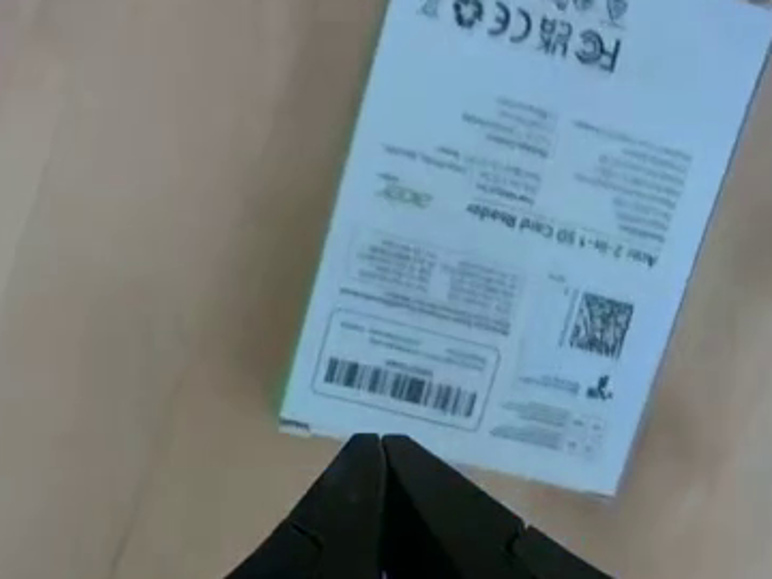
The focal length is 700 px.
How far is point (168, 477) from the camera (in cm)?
16.8
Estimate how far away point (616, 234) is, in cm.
15.5
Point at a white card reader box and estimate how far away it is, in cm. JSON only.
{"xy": [569, 67], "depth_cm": 15.0}
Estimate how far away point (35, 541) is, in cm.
16.7
